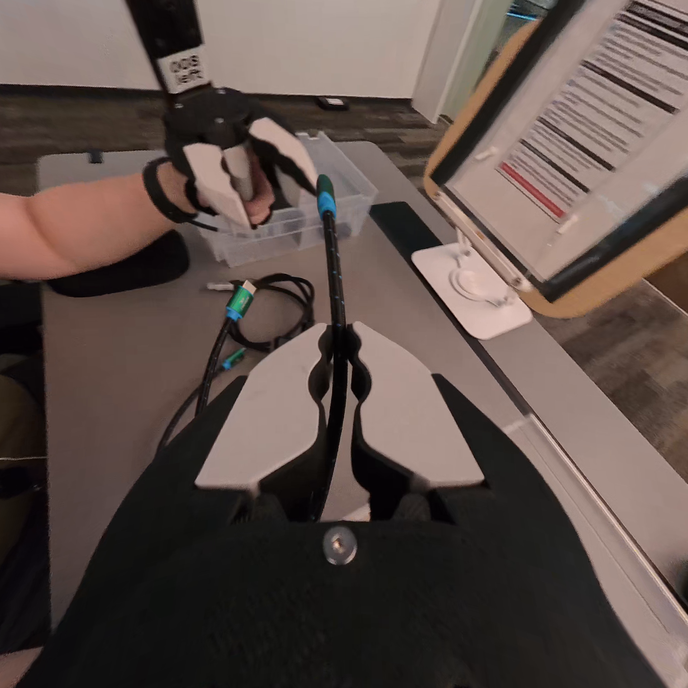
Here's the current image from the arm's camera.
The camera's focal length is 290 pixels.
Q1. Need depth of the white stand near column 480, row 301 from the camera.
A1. approx. 0.555 metres

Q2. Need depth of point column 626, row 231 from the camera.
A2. approx. 0.318 metres

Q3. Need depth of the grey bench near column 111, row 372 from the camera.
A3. approx. 0.366 metres

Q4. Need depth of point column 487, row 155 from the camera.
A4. approx. 0.417 metres

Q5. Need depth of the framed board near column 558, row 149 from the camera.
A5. approx. 0.356 metres

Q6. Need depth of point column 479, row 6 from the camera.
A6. approx. 2.441 metres

